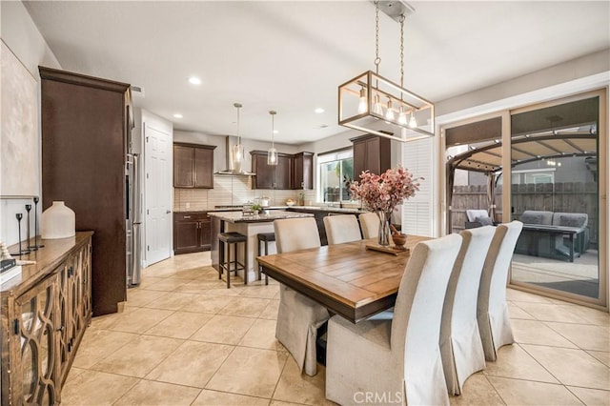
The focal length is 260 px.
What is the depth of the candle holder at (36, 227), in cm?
178.3
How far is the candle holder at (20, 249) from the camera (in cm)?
159.7
